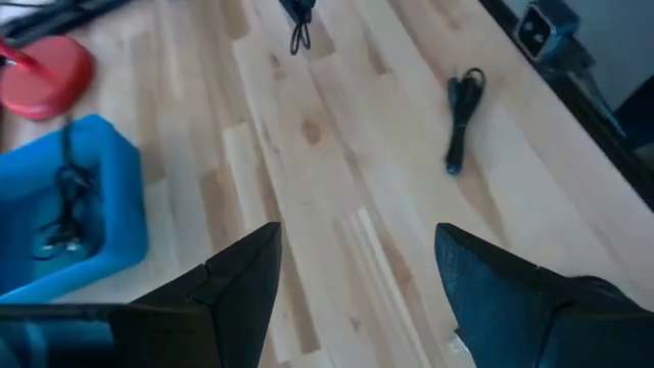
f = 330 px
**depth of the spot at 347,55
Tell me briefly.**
That's 43.3 centimeters.

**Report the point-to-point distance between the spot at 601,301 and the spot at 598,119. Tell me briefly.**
About 35.4 centimeters, straight-line.

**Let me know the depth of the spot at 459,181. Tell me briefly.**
The spot at 459,181 sits about 33.7 centimeters away.

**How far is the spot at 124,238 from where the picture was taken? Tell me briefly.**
Maybe 35.2 centimeters.

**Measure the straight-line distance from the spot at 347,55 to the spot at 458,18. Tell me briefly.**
Roughly 14.5 centimeters in a straight line.

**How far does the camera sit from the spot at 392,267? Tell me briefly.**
That's 32.1 centimeters.

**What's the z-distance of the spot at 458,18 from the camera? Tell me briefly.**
It's roughly 41.4 centimeters from the lens.

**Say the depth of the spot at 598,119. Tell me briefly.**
32.6 centimeters, roughly.

